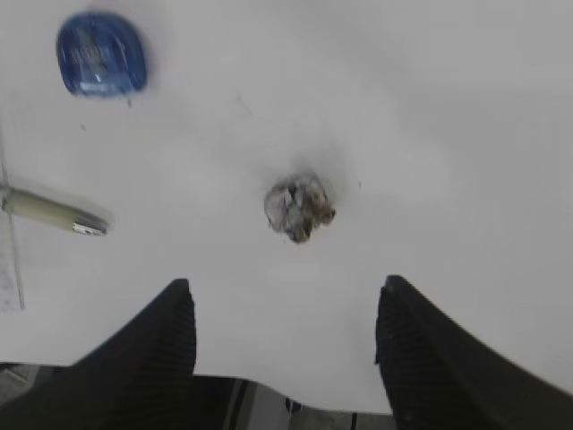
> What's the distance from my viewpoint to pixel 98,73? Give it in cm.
~20.6 cm
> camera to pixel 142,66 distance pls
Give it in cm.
~21.3 cm
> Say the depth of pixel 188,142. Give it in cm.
~23.5 cm
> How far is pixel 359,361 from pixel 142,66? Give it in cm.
~21.8 cm
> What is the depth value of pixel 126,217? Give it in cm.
~25.3 cm
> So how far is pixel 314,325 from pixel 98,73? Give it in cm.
~18.8 cm
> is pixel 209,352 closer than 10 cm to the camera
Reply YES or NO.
NO
